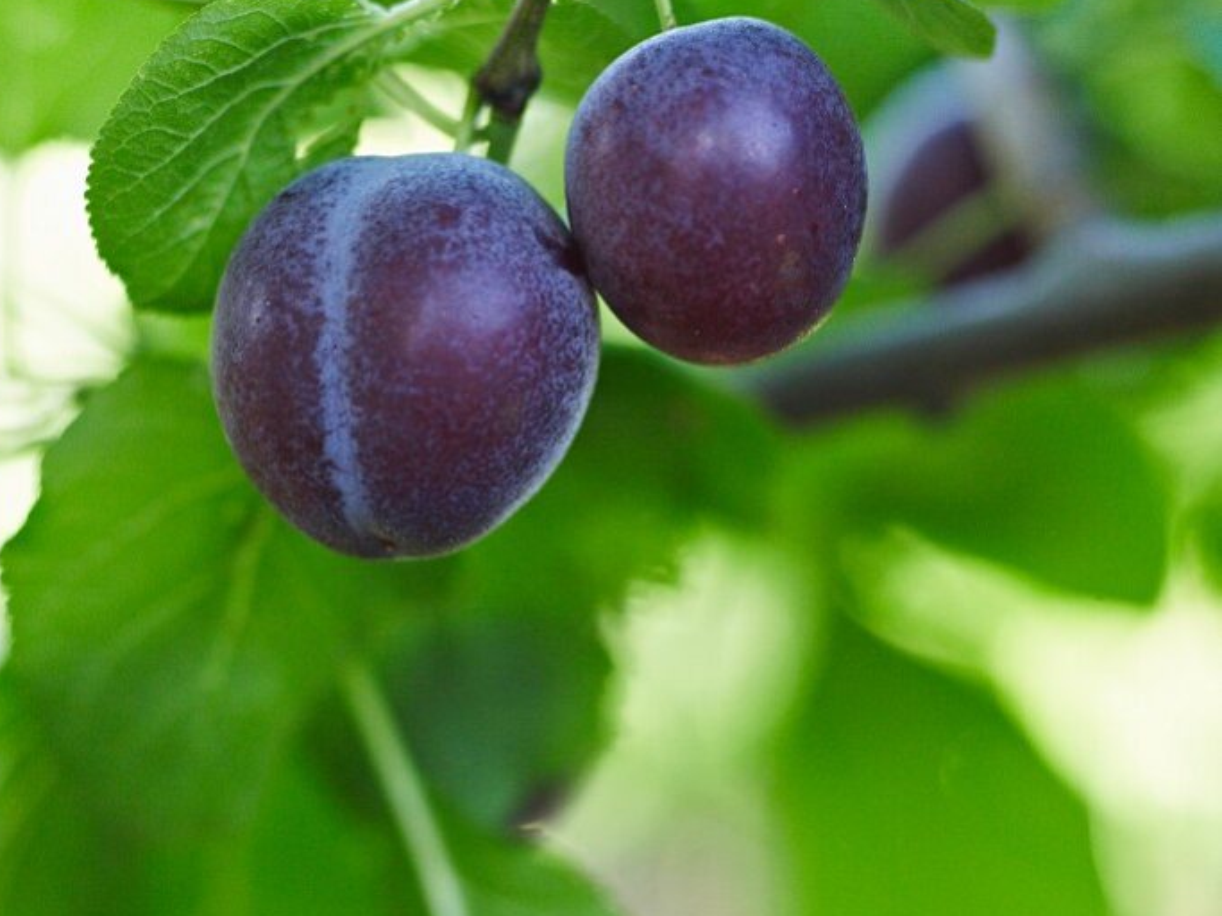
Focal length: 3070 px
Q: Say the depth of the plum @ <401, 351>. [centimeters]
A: 30.7 centimeters
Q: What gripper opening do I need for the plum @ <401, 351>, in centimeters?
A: 3.8 centimeters
